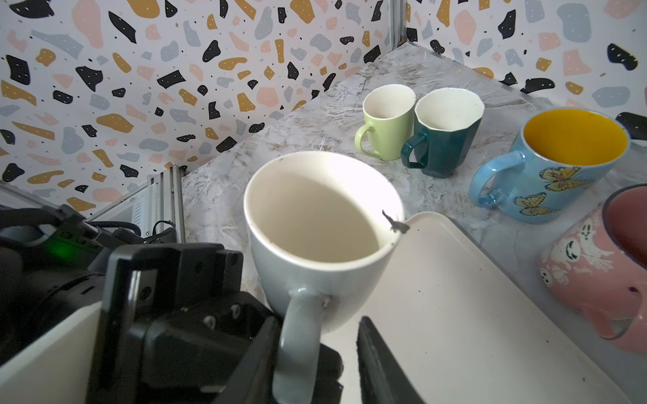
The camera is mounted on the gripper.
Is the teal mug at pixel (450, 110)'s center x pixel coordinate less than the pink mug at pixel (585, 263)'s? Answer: Yes.
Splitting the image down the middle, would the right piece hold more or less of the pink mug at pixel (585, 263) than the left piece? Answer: More.
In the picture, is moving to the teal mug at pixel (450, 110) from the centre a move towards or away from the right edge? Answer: Towards.
